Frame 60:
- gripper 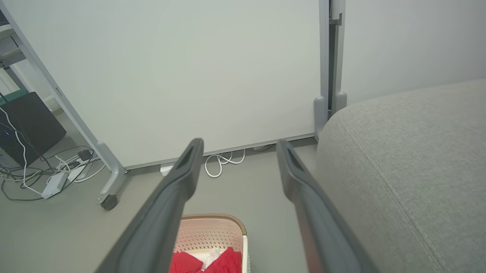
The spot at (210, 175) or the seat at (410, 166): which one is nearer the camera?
The seat at (410, 166)

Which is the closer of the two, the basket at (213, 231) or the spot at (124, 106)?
The basket at (213, 231)

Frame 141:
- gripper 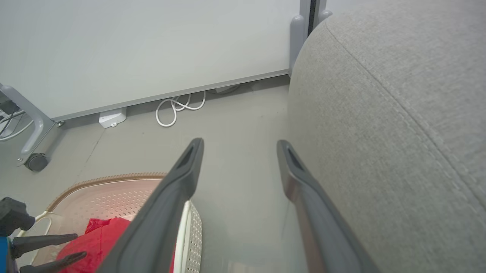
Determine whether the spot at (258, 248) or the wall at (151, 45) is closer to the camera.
The spot at (258, 248)

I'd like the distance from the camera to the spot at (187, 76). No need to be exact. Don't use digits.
Sixty-one centimetres

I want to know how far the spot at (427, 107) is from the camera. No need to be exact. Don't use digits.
Twelve centimetres

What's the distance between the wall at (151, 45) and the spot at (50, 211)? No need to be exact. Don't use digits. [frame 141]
Forty-six centimetres

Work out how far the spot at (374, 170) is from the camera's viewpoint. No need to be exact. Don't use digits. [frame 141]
Fourteen centimetres

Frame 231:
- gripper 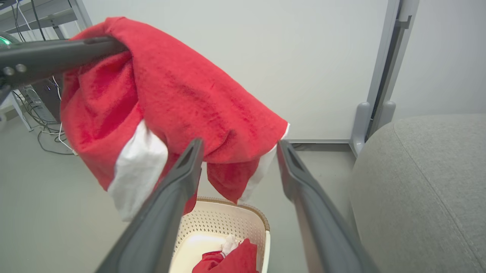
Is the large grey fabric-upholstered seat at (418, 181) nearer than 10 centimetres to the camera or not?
Nope

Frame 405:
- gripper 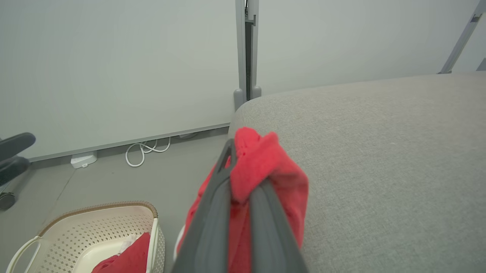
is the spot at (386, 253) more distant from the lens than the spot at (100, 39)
Nope

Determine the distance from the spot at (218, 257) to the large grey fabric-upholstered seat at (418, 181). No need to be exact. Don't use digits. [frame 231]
Forty-one centimetres

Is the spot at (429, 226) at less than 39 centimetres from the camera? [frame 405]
Yep

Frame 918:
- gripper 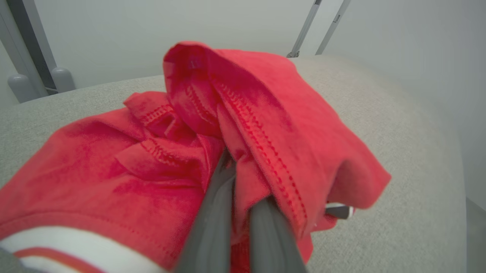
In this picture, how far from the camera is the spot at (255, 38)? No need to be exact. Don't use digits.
Eighty-two centimetres

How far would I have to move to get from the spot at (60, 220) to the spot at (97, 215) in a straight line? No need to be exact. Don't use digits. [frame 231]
Sixteen centimetres

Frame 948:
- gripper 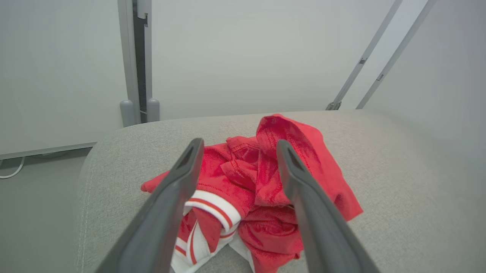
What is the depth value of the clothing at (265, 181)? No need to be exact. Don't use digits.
Seventeen centimetres

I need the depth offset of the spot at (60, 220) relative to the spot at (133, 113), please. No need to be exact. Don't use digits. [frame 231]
Fifty-five centimetres

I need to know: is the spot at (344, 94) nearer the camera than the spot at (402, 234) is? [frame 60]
Nope

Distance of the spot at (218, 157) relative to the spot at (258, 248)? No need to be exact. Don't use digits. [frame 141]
Twenty-five centimetres

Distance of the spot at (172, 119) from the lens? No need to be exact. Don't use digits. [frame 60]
Seventy-five centimetres

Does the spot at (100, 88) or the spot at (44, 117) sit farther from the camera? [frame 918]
The spot at (100, 88)

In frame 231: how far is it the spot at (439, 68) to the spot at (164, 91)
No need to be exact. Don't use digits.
Seventy-eight centimetres

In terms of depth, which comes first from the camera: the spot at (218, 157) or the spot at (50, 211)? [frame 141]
The spot at (50, 211)

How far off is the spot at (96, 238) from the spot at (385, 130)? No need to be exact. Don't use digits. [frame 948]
Seventy-eight centimetres

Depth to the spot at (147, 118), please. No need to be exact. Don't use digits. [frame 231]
Thirteen centimetres

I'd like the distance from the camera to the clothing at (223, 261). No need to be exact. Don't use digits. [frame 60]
Forty-five centimetres

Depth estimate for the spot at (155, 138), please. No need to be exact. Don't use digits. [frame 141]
Sixty-three centimetres

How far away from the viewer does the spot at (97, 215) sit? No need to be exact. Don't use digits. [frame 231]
Sixty-eight centimetres

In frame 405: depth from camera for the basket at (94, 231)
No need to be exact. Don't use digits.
Forty-nine centimetres

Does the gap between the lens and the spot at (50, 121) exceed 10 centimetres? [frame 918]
Yep

